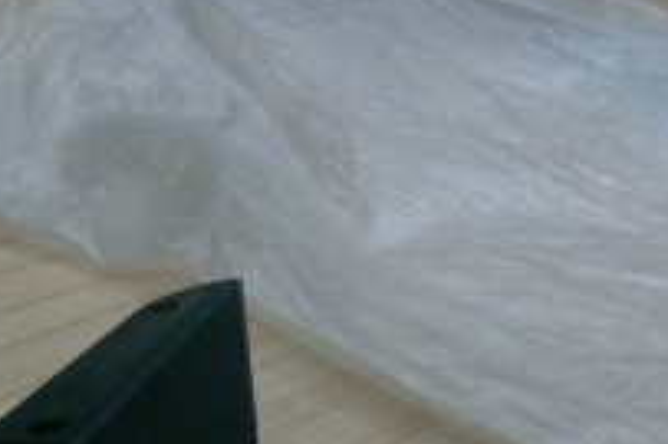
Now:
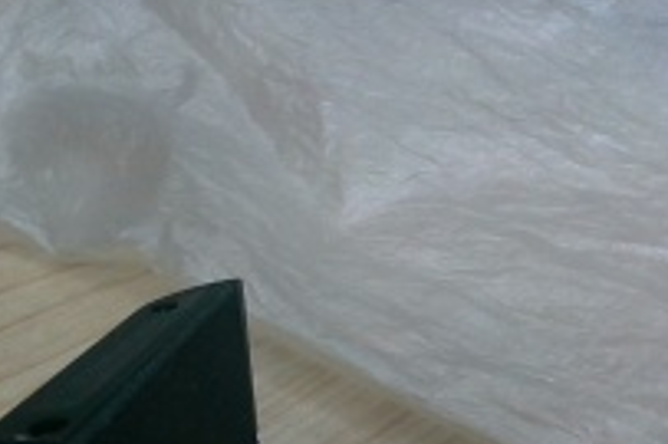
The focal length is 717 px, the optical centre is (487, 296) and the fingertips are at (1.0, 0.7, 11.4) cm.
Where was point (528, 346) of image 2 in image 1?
[544, 362]
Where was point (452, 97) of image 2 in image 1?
[473, 136]
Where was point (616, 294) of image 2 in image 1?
[624, 318]
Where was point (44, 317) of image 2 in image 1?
[90, 323]
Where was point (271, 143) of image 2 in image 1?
[307, 171]
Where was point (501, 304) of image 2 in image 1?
[519, 323]
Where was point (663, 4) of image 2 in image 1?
[664, 62]
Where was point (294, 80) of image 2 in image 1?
[330, 115]
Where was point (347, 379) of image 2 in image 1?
[379, 386]
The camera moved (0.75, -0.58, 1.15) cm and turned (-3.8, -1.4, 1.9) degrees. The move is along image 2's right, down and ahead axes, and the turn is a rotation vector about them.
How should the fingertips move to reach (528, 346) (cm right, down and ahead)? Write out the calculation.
In image 1: (544, 362)
Lens distortion: small
Corrected for the turn = (544, 362) rotated by (3.8, 1.4, -1.9) degrees = (563, 312)
Disparity in x = 563 − 528 = 35 px
Pixels from centre = 563 − 487 = 76 px
Depth = (focal length × move right − pixels from centre × move ahead) ÷ disparity = (717 × 0.75 − 76 × 1.15) ÷ 35 = (537.75 − 87.4) ÷ 35 = 450.35 ÷ 35 = 12.9 cm
Right of the camera = (x − centre x) × depth ÷ focal length = (528 − 487) × 12.9 ÷ 717 = 0.7 cm
Down from the camera = (y − centre y) × depth ÷ focal length = (346 − 296) × 12.9 ÷ 717 = 0.9 cm
Offset = (right, down, depth) − fingertips = (0.7, 0.9, 12.9) − (1.0, 0.7, 11.4) = (-0.3, 0.2, 1.5) cm
Between the fingers? maybe
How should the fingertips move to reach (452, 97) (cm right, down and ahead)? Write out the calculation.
In image 1: (473, 136)
Lens distortion: small
Corrected for the turn = (473, 136) rotated by (3.8, 1.4, -1.9) degrees = (484, 86)
Disparity in x = 484 − 452 = 32 px
Pixels from centre = 484 − 487 = -3 px
Depth = (focal length × move right − pixels from centre × move ahead) ÷ disparity = (717 × 0.75 − (-3) × 1.15) ÷ 32 = (537.75 − (-3.45)) ÷ 32 = 541.2 ÷ 32 = 16.9 cm
Right of the camera = (x − centre x) × depth ÷ focal length = (452 − 487) × 16.9 ÷ 717 = -0.8 cm
Down from the camera = (y − centre y) × depth ÷ focal length = (97 − 296) × 16.9 ÷ 717 = -4.7 cm
Offset = (right, down, depth) − fingertips = (-0.8, -4.7, 16.9) − (1.0, 0.7, 11.4) = (-1.8, -5.4, 5.5) cm
Between the fingers? no
